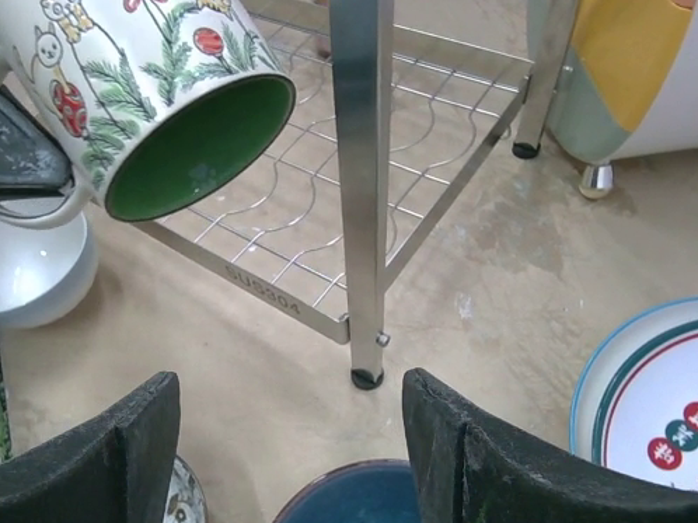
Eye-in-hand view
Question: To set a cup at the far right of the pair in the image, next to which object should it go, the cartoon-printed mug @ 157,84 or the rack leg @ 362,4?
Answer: the rack leg

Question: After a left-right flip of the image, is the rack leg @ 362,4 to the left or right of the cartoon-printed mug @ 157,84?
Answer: left

